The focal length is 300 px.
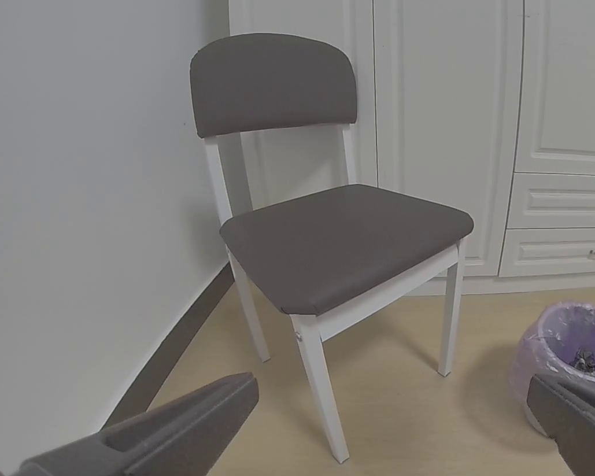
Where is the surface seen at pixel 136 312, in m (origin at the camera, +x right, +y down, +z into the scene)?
(-0.432, 0.191, 0.773)

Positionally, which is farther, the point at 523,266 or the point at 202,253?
the point at 202,253

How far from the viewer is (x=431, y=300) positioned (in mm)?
929

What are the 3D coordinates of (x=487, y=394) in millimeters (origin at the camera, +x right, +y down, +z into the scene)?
(425, 385, 564)

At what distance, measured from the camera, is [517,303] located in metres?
0.804

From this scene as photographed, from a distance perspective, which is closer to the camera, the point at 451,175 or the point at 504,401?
the point at 504,401

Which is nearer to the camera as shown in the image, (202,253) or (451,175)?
(451,175)

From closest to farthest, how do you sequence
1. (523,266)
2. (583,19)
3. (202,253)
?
(583,19)
(523,266)
(202,253)

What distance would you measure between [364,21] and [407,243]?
60.1 centimetres

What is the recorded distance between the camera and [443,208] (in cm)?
53.1

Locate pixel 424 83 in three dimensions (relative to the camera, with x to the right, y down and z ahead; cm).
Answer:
(30.7, -40.4, 66.8)

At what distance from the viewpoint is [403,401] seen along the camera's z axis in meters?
0.621

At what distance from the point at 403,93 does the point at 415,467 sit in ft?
2.860

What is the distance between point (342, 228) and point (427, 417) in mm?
471

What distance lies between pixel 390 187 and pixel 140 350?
32.03 inches

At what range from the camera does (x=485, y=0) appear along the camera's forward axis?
0.523 meters

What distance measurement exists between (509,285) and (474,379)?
419mm

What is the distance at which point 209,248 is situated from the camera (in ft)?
3.654

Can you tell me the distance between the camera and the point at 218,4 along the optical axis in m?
1.018

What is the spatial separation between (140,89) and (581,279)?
60.89 inches

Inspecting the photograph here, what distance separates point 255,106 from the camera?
598 mm

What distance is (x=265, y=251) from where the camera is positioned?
46.9 centimetres

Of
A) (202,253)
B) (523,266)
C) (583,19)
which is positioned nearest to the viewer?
(583,19)
